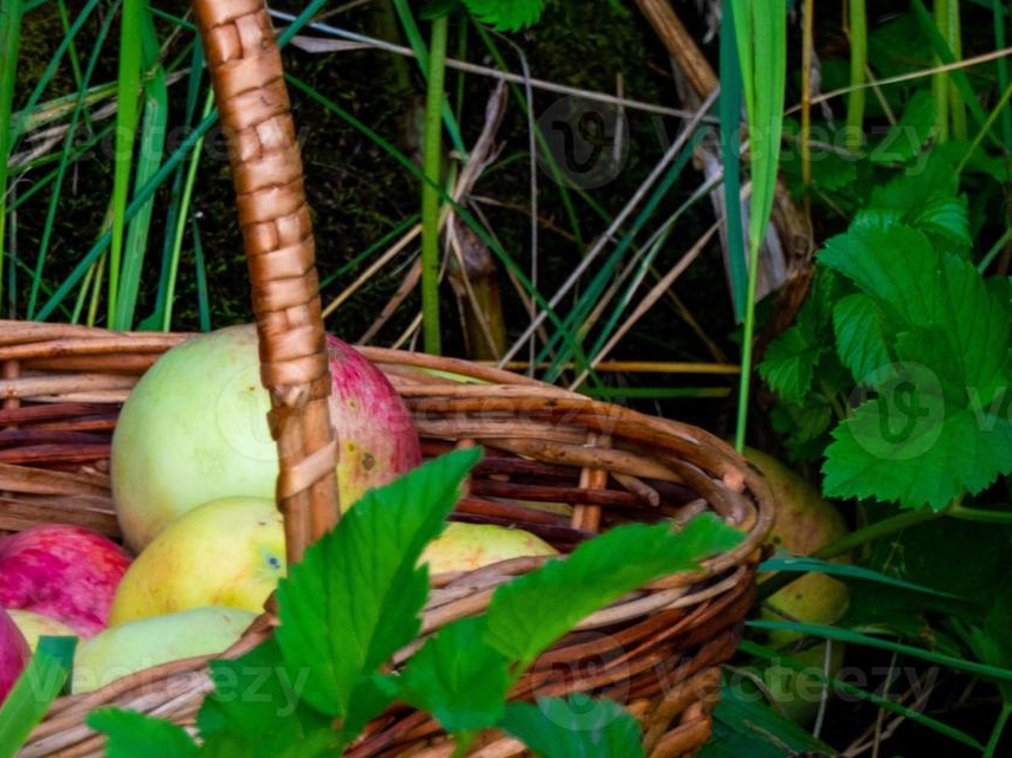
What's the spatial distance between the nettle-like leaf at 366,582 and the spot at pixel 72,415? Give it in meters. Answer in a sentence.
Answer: Measured point to point, the nettle-like leaf at 366,582 and the spot at pixel 72,415 are 0.325 m apart.
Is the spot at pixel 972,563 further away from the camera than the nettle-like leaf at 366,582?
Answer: Yes
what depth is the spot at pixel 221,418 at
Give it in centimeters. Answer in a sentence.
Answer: The distance from the camera to the spot at pixel 221,418 is 68.2 cm.
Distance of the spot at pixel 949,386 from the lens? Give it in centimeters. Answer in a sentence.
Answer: The distance between the lens and the spot at pixel 949,386 is 61.4 cm.
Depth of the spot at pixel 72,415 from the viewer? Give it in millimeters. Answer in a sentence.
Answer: The spot at pixel 72,415 has a depth from the camera of 768 mm.
